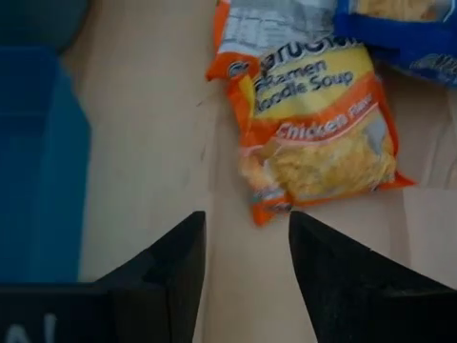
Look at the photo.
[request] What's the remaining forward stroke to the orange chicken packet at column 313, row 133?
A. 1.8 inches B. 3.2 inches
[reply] B.
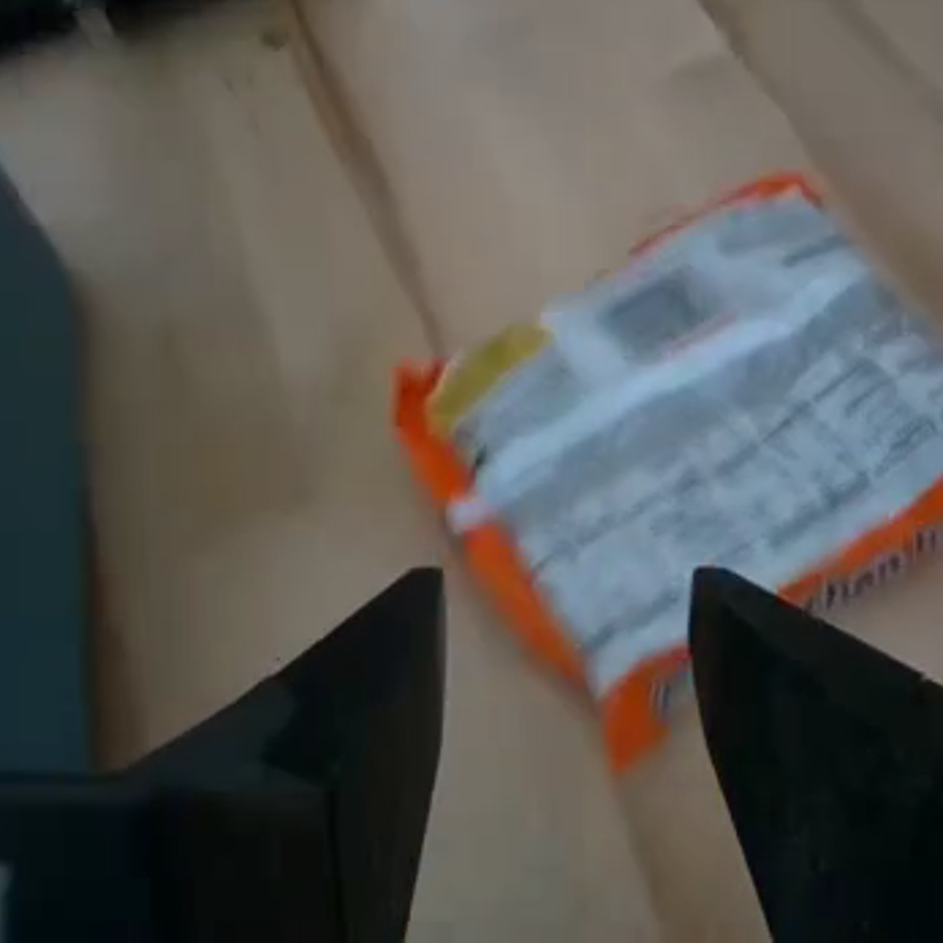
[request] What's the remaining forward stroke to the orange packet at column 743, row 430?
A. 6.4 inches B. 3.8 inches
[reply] B.
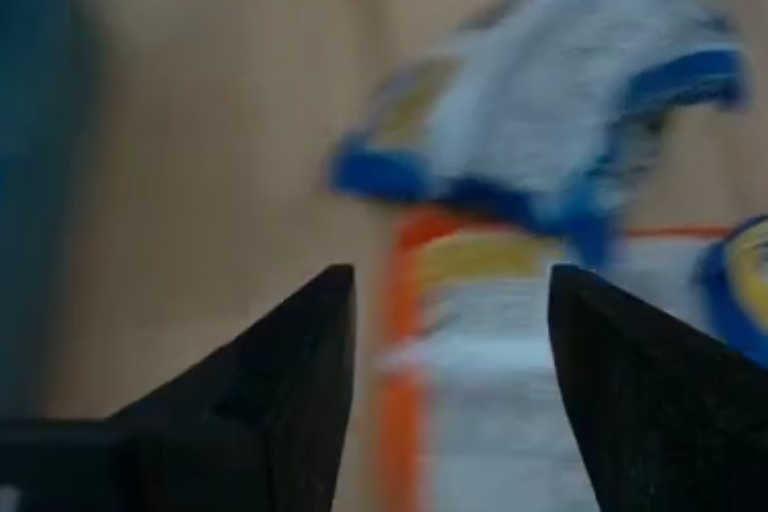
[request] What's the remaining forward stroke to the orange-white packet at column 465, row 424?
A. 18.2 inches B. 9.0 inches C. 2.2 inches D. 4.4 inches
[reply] C.
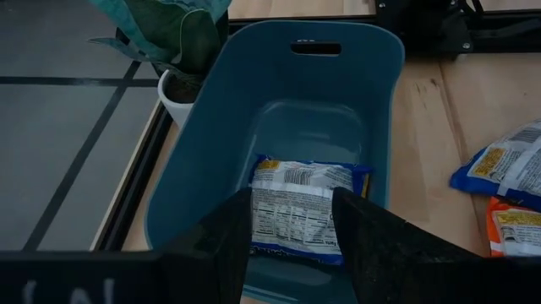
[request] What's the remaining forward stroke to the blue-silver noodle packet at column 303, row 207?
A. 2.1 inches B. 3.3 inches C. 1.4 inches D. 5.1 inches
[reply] D.
